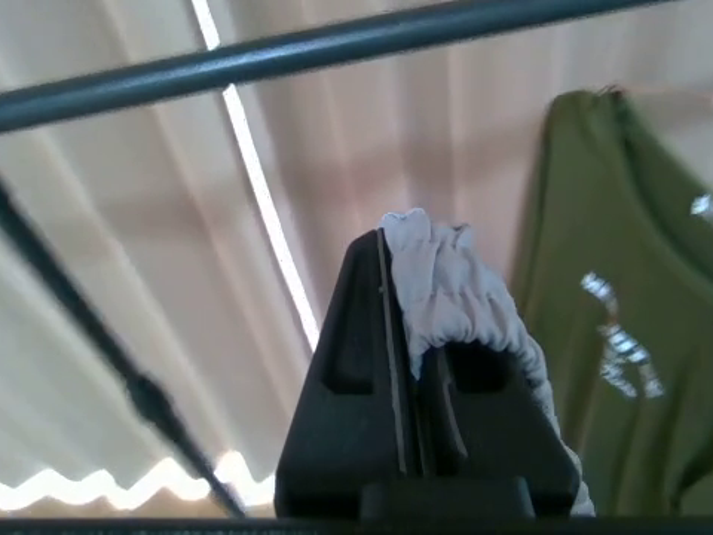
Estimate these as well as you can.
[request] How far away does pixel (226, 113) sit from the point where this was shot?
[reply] Its depth is about 55.8 cm.
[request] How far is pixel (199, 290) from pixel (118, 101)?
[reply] I'd say 51.6 cm.
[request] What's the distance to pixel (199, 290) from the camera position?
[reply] 75.8 cm or so.
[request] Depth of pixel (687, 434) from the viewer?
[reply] I'd say 40.5 cm.
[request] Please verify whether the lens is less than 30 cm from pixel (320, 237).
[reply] No.
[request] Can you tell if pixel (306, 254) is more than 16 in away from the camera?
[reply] Yes.
